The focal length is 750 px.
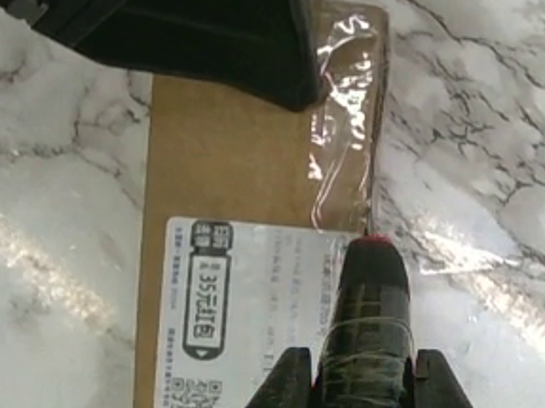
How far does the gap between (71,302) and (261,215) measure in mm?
117

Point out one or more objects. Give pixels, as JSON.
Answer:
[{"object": "red-and-black knife", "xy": [367, 302]}]

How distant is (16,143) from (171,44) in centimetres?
13.8

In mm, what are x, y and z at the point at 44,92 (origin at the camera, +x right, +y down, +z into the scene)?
(-90, -44, 325)

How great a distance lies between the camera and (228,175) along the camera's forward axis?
246 mm

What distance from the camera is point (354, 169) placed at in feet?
0.810

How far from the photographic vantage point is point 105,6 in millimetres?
184

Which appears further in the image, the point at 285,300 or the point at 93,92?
the point at 93,92

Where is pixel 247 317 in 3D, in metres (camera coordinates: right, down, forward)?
(-0.007, 0.037, 0.244)

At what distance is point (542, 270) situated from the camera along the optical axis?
311mm

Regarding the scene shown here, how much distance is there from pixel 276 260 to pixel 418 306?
96 millimetres

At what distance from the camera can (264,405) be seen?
110 mm

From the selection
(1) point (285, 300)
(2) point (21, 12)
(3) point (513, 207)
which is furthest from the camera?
(3) point (513, 207)

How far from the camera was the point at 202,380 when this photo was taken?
9.61 inches

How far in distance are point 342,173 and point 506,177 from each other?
0.101 meters

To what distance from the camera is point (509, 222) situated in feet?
1.024

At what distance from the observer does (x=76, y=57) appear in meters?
0.324

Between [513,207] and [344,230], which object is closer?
[344,230]
